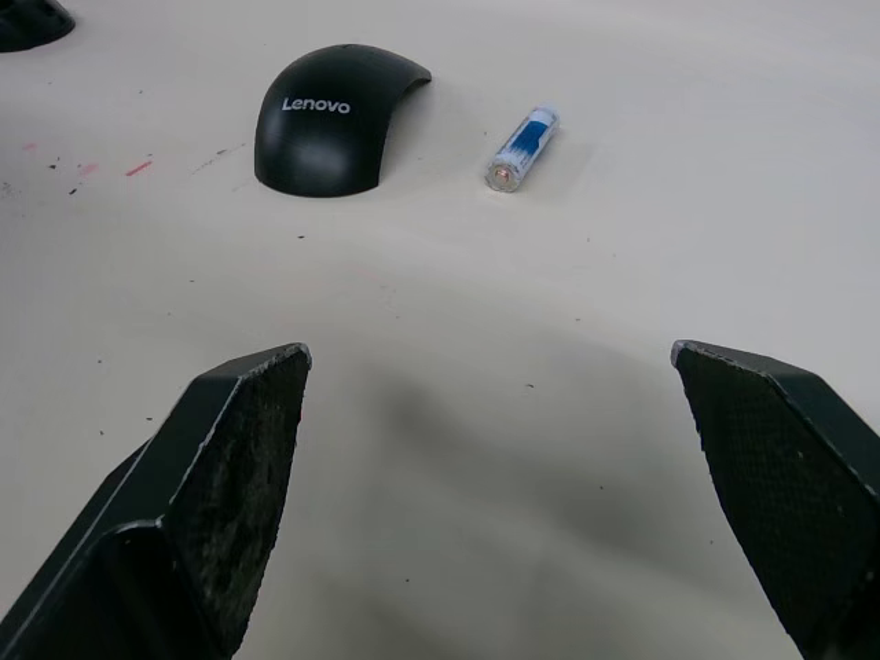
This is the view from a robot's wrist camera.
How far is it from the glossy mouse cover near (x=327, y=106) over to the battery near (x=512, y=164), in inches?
2.7 inches

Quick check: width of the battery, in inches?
0.5 inches

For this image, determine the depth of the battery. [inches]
7.5 inches

